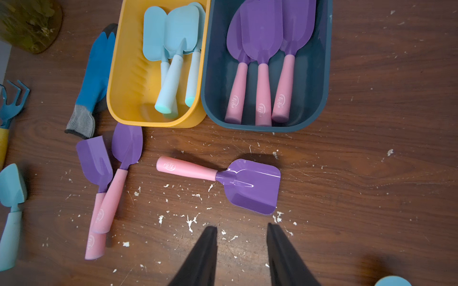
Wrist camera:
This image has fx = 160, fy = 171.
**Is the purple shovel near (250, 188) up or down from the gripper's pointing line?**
Down.

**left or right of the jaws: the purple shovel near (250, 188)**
Right.

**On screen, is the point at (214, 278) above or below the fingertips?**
Below.

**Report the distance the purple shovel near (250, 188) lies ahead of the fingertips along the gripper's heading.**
0.134 m.

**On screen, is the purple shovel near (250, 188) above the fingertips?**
Yes.

